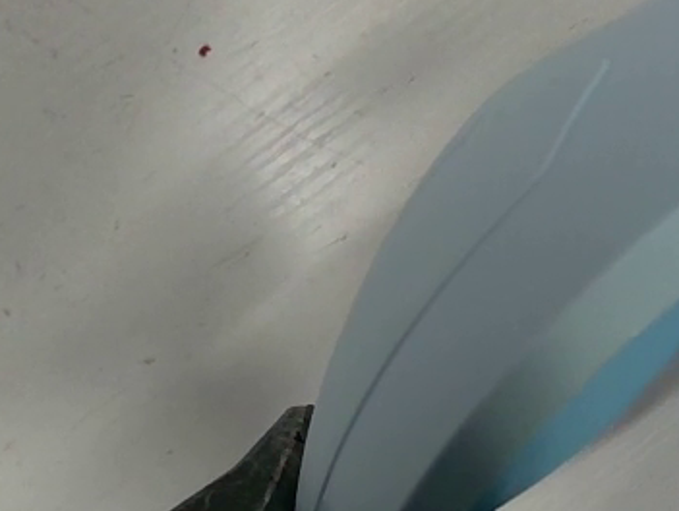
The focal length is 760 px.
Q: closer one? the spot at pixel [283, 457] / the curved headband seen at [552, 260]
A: The curved headband seen at [552, 260] is nearer.
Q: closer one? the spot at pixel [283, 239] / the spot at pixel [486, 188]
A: The spot at pixel [486, 188] is nearer.
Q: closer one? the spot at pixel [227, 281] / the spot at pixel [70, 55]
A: The spot at pixel [70, 55] is nearer.
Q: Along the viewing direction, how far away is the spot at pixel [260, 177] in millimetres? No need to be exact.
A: Looks like 184 millimetres.
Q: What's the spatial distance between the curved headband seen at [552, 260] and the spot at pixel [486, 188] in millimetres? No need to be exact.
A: ~14 millimetres
